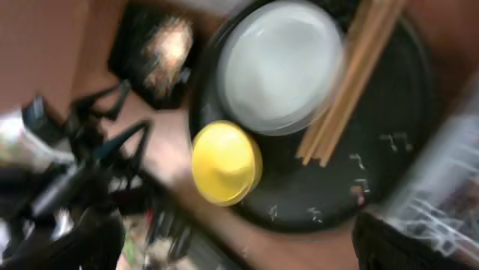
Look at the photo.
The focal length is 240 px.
(1) The bowl — how wide is it in reality, in centimeters? Return JSON.
Solution: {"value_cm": 11.7}
(2) depth from camera for the bowl
Use centimeters. Return JSON.
Solution: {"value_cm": 42.0}
